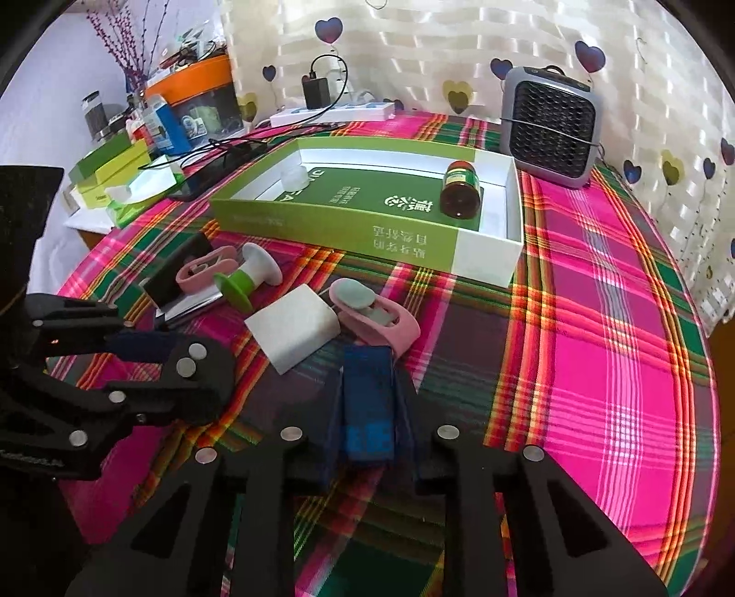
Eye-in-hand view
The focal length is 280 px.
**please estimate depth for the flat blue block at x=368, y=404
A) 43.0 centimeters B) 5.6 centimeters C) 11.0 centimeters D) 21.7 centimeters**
C

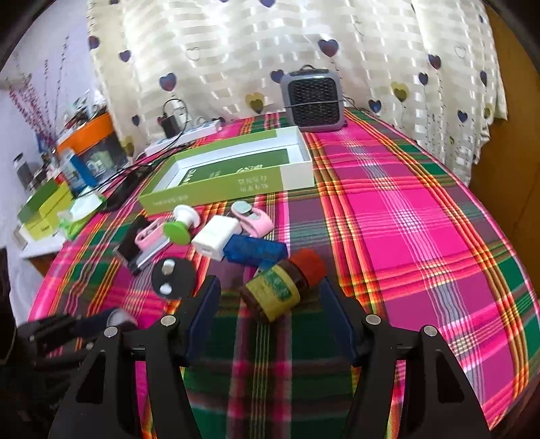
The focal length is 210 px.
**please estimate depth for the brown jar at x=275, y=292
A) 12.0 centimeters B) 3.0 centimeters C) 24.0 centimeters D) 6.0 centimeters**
A

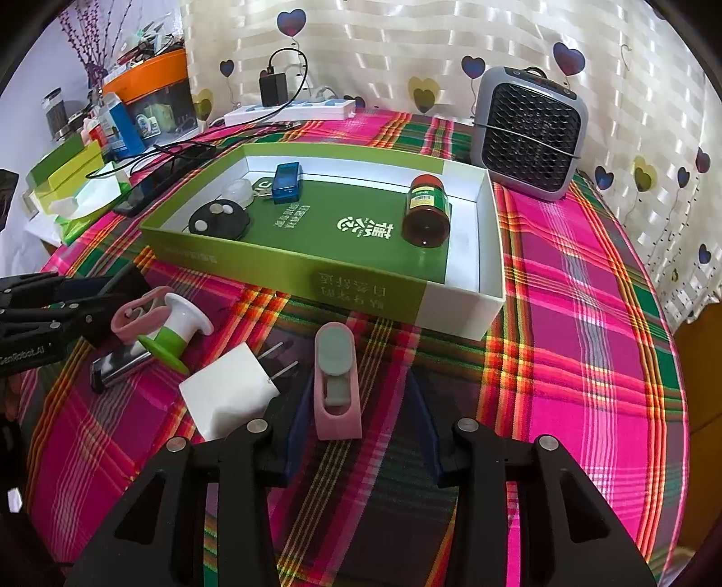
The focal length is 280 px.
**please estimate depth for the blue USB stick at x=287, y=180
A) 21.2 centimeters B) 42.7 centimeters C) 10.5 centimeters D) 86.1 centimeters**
A

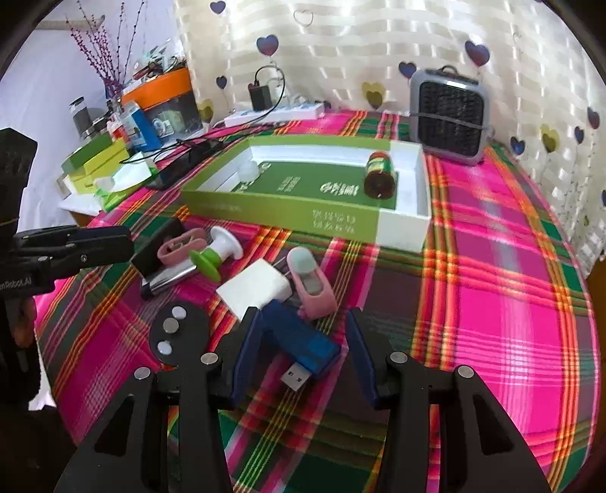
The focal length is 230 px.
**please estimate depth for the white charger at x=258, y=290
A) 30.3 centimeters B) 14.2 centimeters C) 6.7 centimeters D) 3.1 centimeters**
B

